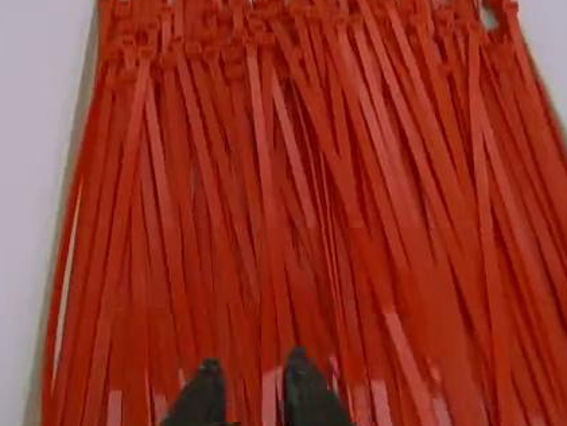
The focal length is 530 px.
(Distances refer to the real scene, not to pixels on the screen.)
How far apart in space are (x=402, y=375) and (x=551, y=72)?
21.7 cm

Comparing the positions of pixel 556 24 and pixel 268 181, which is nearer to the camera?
pixel 268 181

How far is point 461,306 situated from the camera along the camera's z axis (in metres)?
0.237

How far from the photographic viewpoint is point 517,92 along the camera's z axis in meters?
0.295

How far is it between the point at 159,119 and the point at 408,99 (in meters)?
0.134

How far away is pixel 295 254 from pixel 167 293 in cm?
6.0

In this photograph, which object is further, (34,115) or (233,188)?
(34,115)

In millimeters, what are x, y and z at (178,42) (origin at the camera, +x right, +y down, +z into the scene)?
(-61, -99, 299)

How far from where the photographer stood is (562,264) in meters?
0.251

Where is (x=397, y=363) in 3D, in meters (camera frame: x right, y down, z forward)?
(0.046, 0.061, 0.219)

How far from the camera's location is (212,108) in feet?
0.908

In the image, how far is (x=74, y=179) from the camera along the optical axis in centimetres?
25.2

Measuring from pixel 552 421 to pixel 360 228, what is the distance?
106 mm

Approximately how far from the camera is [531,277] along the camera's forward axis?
24.4 cm

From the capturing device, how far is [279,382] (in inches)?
8.43

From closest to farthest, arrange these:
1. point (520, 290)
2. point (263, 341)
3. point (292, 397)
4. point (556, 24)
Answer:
point (292, 397) → point (263, 341) → point (520, 290) → point (556, 24)

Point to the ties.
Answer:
(349,198)

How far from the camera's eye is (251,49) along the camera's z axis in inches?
11.57
